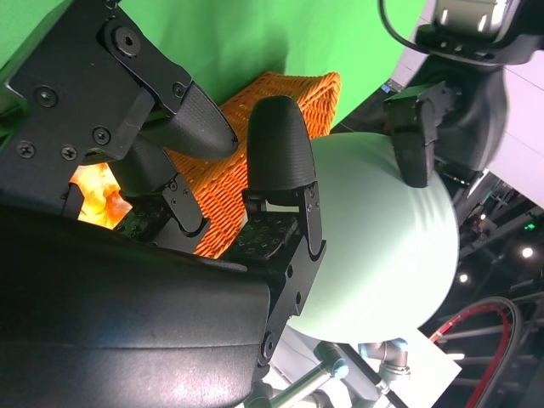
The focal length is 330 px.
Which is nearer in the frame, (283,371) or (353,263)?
(353,263)

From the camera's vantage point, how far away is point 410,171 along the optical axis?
243mm

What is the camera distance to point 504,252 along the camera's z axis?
4838mm

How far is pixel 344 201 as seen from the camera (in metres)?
0.24

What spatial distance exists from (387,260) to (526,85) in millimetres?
2326

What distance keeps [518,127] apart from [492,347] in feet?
11.69

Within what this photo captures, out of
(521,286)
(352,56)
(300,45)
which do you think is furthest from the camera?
(521,286)

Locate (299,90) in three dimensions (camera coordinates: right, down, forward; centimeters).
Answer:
(2.5, -12.6, 36.7)

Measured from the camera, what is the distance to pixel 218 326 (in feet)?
0.21

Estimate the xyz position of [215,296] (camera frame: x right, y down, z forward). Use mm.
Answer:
(-12, 18, 63)

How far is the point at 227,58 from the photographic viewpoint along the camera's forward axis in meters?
0.35

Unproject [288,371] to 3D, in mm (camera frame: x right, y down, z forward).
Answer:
(54, 818, 1592)

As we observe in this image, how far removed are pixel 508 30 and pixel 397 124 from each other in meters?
0.10

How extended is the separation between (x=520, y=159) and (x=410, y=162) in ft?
8.38

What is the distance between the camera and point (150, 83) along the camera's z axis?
0.07 meters

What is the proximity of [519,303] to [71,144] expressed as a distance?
17.220 feet

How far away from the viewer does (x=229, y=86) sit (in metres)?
0.38

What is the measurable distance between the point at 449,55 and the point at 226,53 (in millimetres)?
209

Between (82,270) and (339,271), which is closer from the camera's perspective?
(82,270)

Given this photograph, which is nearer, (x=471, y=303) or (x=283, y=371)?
(x=283, y=371)

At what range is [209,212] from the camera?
18.25 inches

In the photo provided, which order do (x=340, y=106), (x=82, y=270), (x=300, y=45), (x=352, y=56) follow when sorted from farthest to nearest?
(x=340, y=106), (x=352, y=56), (x=300, y=45), (x=82, y=270)

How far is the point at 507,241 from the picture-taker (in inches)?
192.30
